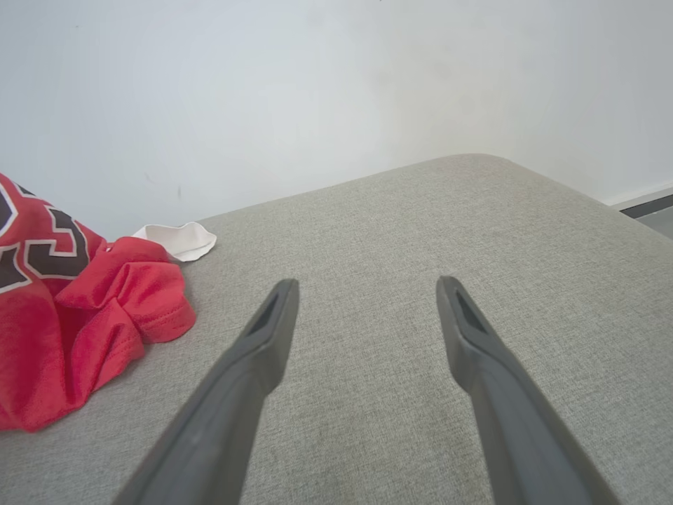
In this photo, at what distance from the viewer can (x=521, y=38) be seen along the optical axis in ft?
1.784

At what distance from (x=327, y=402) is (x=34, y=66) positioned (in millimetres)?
609

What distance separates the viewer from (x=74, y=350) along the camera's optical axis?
227 mm

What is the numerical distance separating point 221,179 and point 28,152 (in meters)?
0.269

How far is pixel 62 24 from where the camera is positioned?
48.7 cm

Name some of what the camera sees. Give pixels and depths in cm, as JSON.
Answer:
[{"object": "garment", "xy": [15, 308], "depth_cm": 20.6}]

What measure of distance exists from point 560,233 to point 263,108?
46.7 cm

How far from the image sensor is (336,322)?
228 millimetres

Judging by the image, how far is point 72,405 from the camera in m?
0.212

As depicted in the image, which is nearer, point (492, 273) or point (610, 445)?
point (610, 445)

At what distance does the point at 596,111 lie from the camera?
1.991 feet

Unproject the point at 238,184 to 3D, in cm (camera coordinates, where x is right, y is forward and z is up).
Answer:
(-16.2, 60.8, 11.3)

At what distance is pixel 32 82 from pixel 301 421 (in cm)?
60.7

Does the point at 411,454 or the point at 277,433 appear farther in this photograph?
the point at 277,433

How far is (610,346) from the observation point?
168mm

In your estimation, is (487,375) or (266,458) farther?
(266,458)

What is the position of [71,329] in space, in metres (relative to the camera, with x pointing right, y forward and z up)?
(-0.172, 0.237, -0.051)

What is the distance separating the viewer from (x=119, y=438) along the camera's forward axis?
193 millimetres
